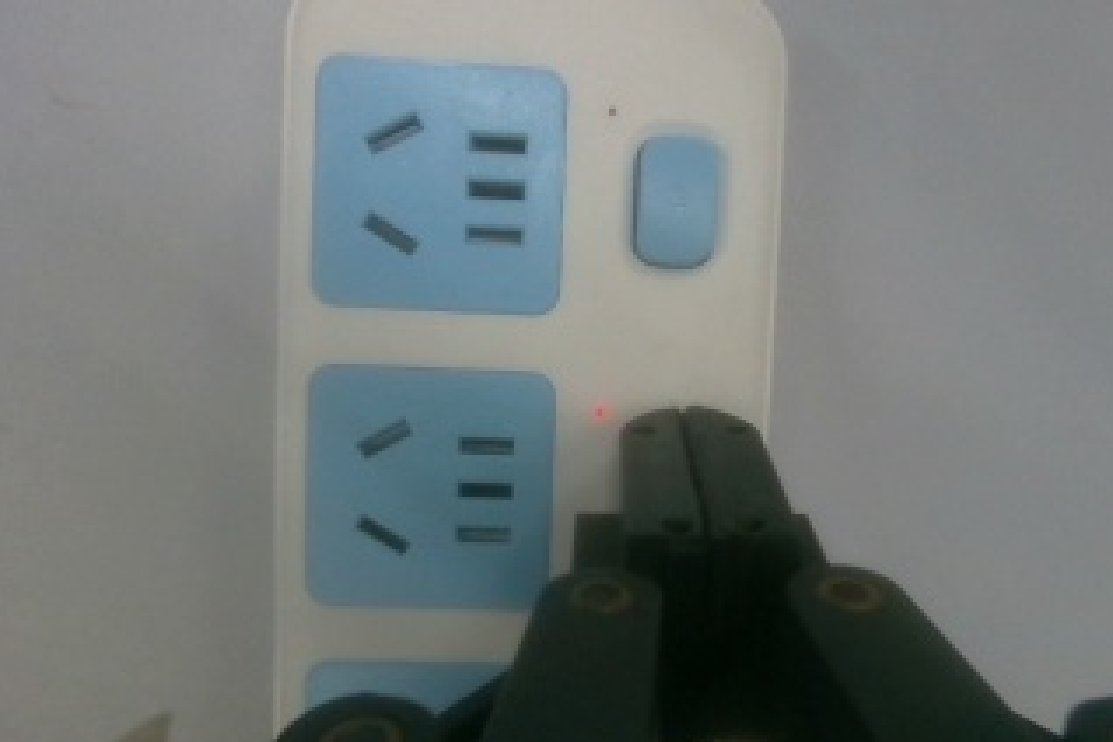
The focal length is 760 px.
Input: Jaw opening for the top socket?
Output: approximately 1.3 in
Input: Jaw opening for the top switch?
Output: approximately 0.5 in
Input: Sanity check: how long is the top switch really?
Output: approximately 0.7 in
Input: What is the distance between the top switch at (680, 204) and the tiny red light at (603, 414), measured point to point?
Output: approximately 1.2 in
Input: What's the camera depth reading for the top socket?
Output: approximately 4.1 in
